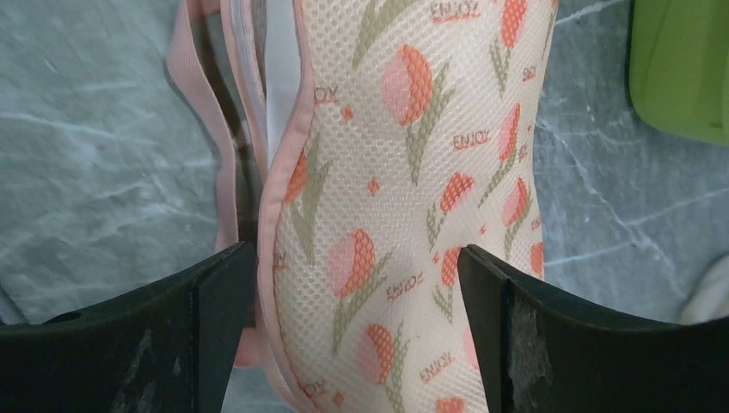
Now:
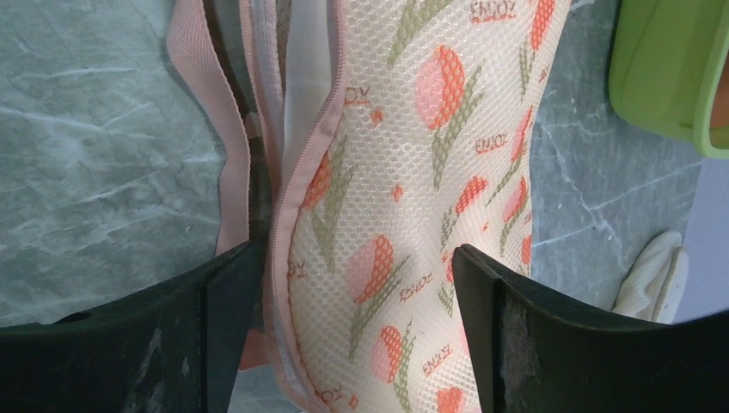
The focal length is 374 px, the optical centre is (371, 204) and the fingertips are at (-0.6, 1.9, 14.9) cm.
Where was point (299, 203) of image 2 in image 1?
[281, 198]
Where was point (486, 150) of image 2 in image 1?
[465, 146]
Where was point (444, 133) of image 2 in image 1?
[417, 129]
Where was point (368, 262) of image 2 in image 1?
[348, 256]
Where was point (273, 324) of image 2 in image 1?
[260, 317]
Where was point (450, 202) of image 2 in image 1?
[432, 198]
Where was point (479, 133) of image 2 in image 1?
[455, 129]
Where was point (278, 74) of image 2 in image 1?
[259, 81]
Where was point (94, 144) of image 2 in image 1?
[107, 149]
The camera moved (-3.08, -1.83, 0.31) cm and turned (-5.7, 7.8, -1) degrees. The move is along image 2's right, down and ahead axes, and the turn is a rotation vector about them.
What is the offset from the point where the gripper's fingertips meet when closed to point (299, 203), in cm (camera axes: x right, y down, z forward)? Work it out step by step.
Match in image 1: (281, 198)
Lens distortion: small
Corrected for the turn = (281, 198) rotated by (5.7, -7.8, 1) degrees = (225, 157)
Parallax in x = 225 - 299 = -74 px
Pixels from centre = 225 - 371 = -146 px
Depth = (focal length * move right - pixels from centre * move ahead) / parallax = (374 * (-3.08) - (-146) * 0.31) / (-74) = (-1151.92 - (-45.26)) / (-74) = -1106.66 / (-74) = 15.0 cm
Right of the camera = (x - centre x) * depth / focal length = (299 - 371) * 15.0 / 374 = -2.9 cm
Down from the camera = (y - centre y) * depth / focal length = (203 - 204) * 15.0 / 374 = 0.0 cm
From the fingertips = (right, down, depth) - fingertips = (-2.9, 0.0, 15.0) - (-0.6, 1.9, 14.9) = (-2.3, -1.9, 0.1) cm
Is that point where the fingertips would close? maybe
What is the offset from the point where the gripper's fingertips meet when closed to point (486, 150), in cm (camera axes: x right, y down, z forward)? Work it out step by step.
Match in image 1: (465, 146)
Lens distortion: small
Corrected for the turn = (465, 146) rotated by (5.7, -7.8, 1) degrees = (415, 110)
Parallax in x = 415 - 486 = -71 px
Pixels from centre = 415 - 371 = 44 px
Depth = (focal length * move right - pixels from centre * move ahead) / parallax = (374 * (-3.08) - 44 * 0.31) / (-71) = (-1151.92 - 13.64) / (-71) = -1165.56 / (-71) = 16.4 cm
Right of the camera = (x - centre x) * depth / focal length = (486 - 371) * 16.4 / 374 = 5.0 cm
Down from the camera = (y - centre y) * depth / focal length = (150 - 204) * 16.4 / 374 = -2.4 cm
From the fingertips = (right, down, depth) - fingertips = (5.0, -2.4, 16.4) - (-0.6, 1.9, 14.9) = (5.6, -4.3, 1.5) cm
Is that point where the fingertips would close? no
